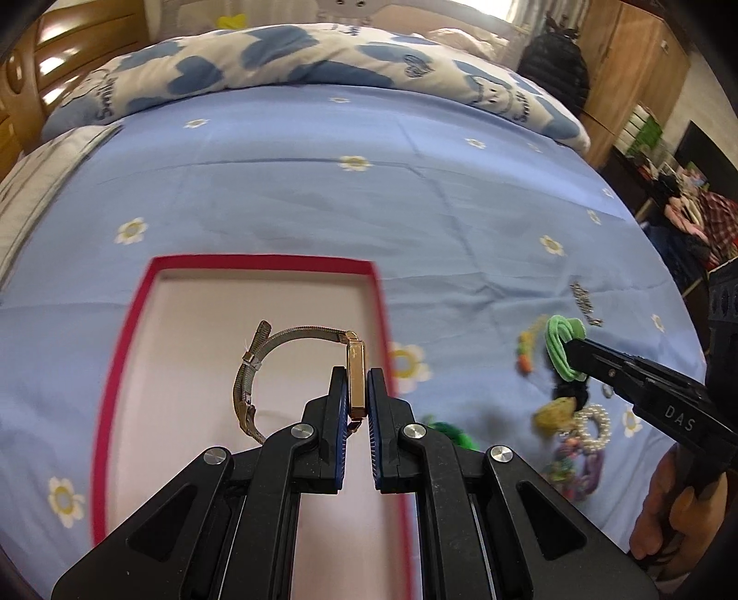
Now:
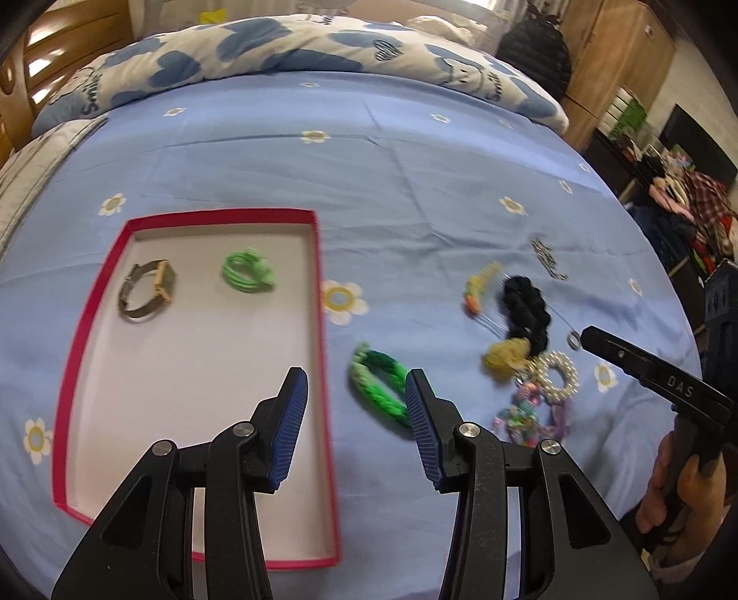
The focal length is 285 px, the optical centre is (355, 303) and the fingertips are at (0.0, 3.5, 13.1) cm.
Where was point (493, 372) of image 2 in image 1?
[541, 430]
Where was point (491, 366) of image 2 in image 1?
[540, 425]
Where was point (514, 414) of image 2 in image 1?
[557, 470]
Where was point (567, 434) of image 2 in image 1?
[601, 482]
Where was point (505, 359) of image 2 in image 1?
[554, 420]
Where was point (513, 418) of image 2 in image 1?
[556, 473]
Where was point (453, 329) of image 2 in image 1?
[509, 391]
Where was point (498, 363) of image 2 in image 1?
[547, 422]
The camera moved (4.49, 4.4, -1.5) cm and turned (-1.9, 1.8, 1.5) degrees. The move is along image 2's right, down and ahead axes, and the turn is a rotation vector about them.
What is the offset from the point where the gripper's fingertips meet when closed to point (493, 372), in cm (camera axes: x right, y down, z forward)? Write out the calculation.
In image 1: (541, 430)
Lens distortion: too large to triangulate
Depth ~ 22.6 cm
Right of the camera ~ 12.1 cm
Down from the camera ~ 6.1 cm
Offset = (right, down, depth) - fingertips = (12.1, 6.1, 22.6) - (0.0, 3.5, 13.1) = (12.1, 2.6, 9.5) cm
Between the fingers? no
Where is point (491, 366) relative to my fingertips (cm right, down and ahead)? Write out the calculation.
In image 1: (540, 425)
Lens distortion: too large to triangulate
Depth ~ 22.6 cm
Right of the camera ~ 12.0 cm
Down from the camera ~ 5.5 cm
Offset = (right, down, depth) - fingertips = (12.0, 5.5, 22.6) - (0.0, 3.5, 13.1) = (12.0, 2.0, 9.5) cm
Between the fingers? no
